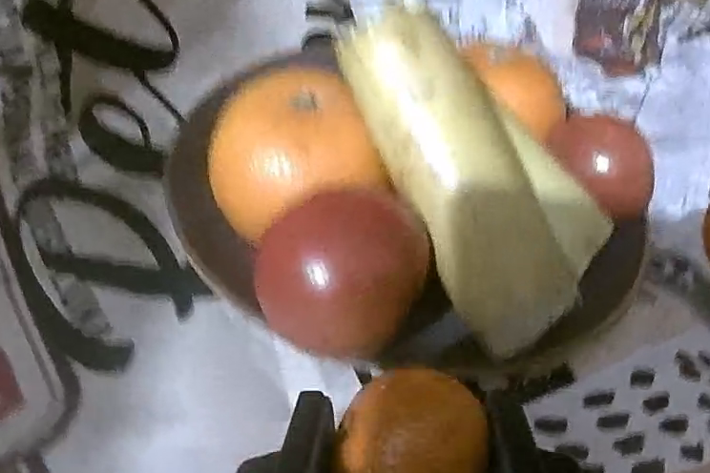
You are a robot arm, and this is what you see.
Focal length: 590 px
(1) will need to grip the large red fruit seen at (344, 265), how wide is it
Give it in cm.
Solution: 4.1 centimeters
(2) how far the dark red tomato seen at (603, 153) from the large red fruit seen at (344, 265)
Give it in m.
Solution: 0.118 meters
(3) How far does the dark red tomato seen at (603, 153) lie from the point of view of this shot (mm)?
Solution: 208 millimeters
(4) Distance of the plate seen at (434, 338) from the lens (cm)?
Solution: 17.4 centimeters
